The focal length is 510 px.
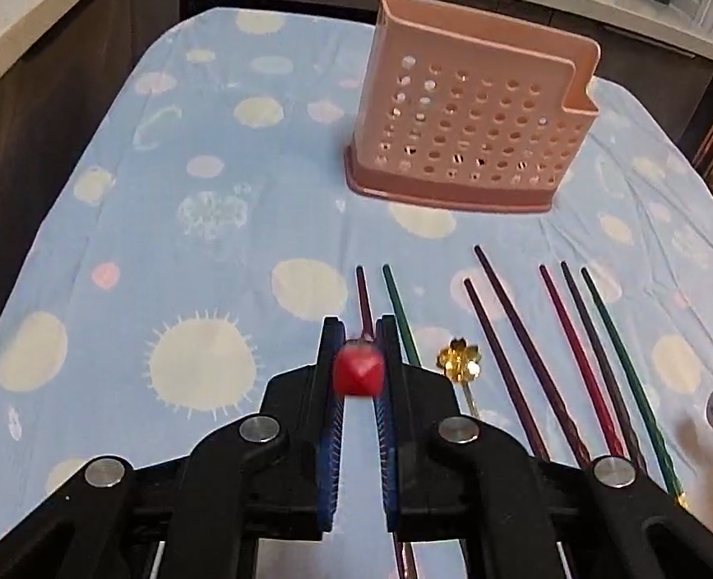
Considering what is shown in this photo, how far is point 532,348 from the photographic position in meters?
0.323

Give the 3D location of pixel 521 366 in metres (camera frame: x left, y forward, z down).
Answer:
(-0.107, 0.318, 0.053)

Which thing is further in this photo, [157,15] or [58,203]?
[157,15]

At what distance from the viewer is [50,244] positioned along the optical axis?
0.302 m

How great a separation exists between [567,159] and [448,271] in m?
0.146

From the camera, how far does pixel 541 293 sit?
0.361m

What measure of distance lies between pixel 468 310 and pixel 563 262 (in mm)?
104

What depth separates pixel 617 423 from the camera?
0.298 metres

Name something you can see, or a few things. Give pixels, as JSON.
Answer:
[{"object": "red chopstick", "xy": [358, 374]}]

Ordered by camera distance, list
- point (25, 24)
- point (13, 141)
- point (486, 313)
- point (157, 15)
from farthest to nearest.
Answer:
point (157, 15) → point (13, 141) → point (25, 24) → point (486, 313)

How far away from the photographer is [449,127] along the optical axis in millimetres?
348

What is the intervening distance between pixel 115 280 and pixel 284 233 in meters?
0.122

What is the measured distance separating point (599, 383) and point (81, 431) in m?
0.321

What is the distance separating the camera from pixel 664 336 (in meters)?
0.354

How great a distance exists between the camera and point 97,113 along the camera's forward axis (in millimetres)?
713

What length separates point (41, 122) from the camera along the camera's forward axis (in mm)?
520

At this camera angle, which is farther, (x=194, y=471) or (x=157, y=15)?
(x=157, y=15)

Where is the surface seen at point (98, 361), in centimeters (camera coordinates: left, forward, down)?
(14.6, 26.2, 4.6)
